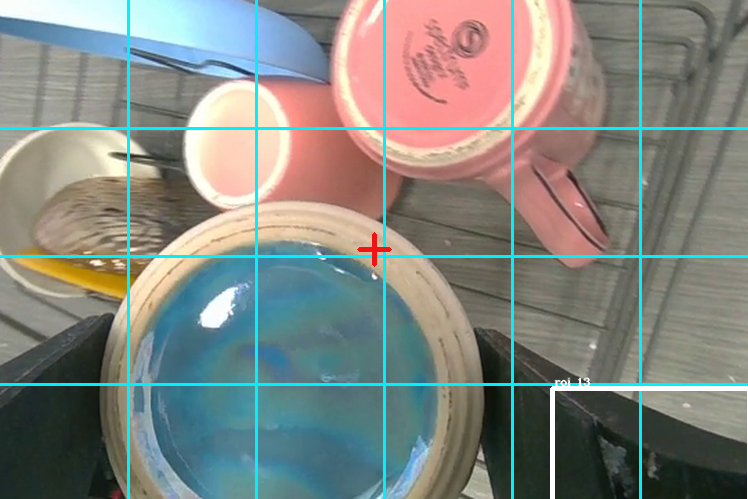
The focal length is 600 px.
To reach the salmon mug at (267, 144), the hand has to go left.
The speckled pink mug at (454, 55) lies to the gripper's right.
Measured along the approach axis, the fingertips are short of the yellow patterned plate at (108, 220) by 13 cm.
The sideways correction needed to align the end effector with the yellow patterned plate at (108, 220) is 10 cm left.
